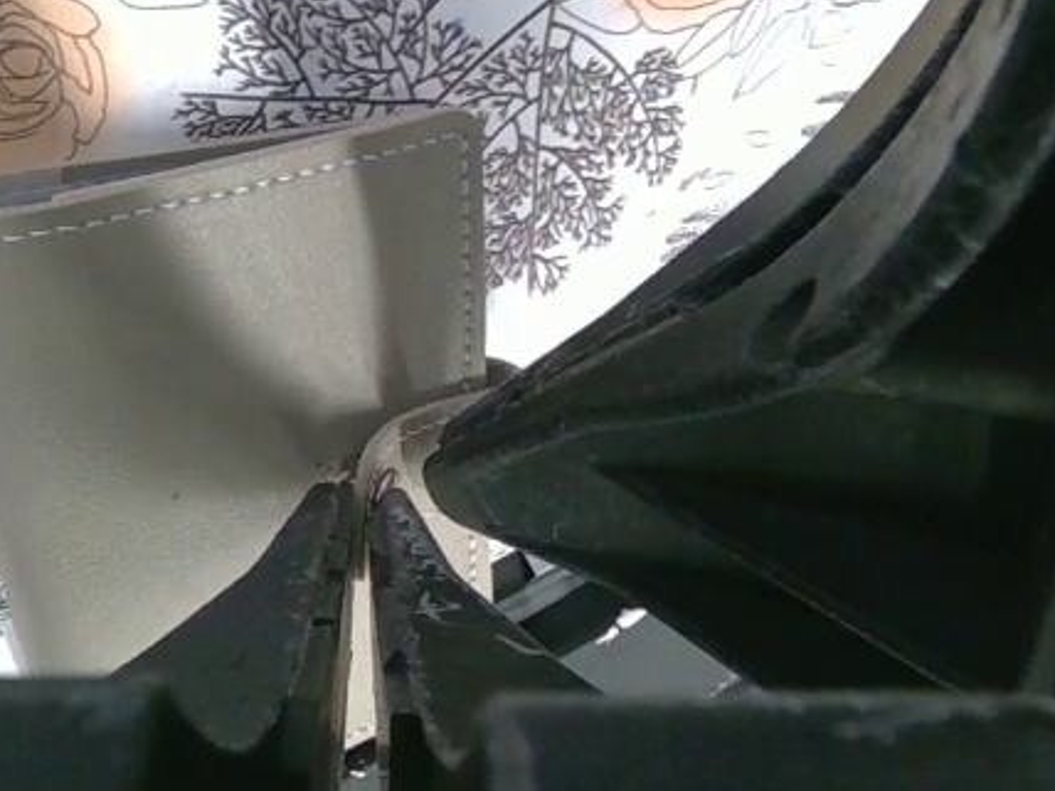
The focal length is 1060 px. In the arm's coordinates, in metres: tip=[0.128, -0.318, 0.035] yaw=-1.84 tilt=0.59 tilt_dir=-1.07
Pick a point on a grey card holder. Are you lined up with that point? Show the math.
Grey card holder: pixel (203, 304)
Spot straight below the gripper: (288, 427)
Gap right in the image ~ -0.018 m
Gap up in the image ~ 0.031 m
Image right, in the arm's axes = (cos(yaw), sin(yaw)) = (cos(-1.84), sin(-1.84)) = (-0.266, -0.964)
Image up, in the arm's axes = (-sin(yaw), cos(yaw)) = (0.964, -0.266)
Move = gap right * image right + gap up * image up = -0.018 * (-0.266, -0.964) + 0.031 * (0.964, -0.266) = (0.035, 0.009) m
Goal = tip + move = (0.128, -0.318) + (0.035, 0.009) = (0.163, -0.309) m
Distance to move = sqrt(0.035**2 + 0.009**2) = 0.036 m
Lined up (within 0.02 m)? 0.036 >= 0.02, so no
